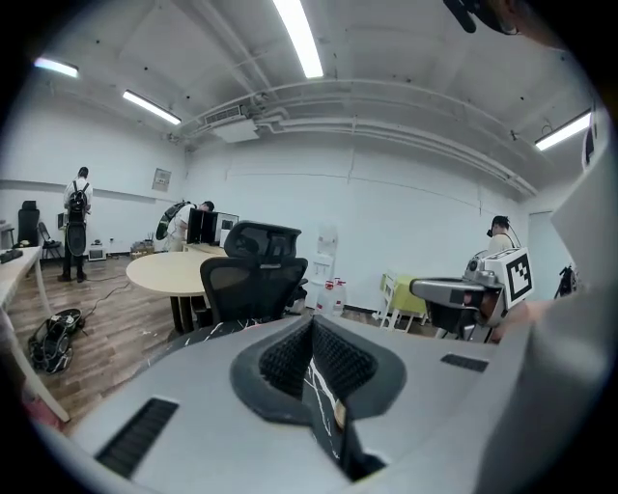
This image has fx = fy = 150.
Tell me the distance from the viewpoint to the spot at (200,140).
2.776m

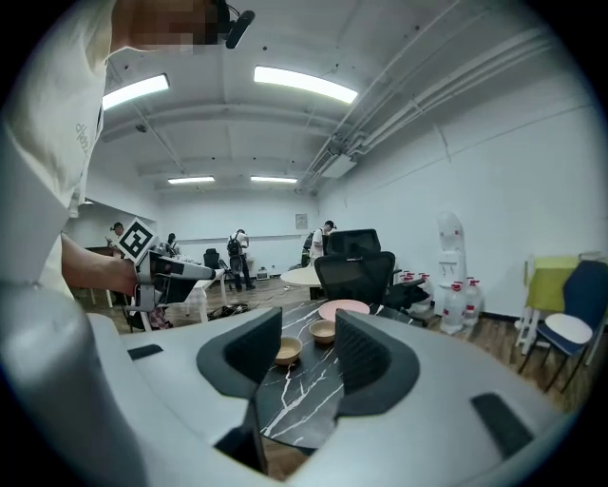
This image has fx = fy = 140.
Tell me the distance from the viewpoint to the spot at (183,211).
3.786m

